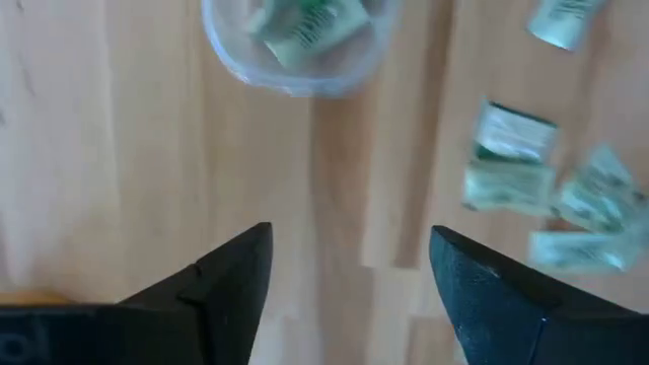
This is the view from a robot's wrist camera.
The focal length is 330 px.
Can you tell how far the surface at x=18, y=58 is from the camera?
0.217 m
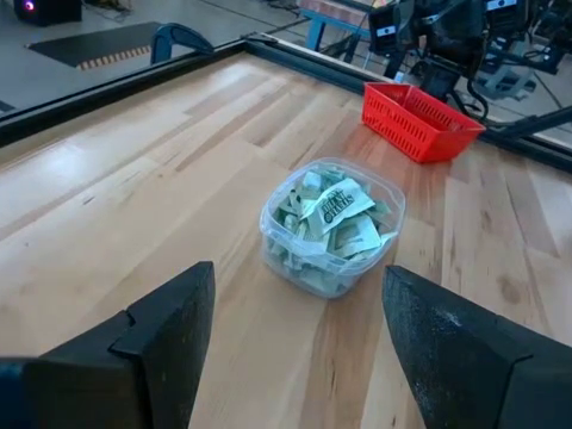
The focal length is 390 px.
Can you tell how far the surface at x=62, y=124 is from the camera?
0.399 m
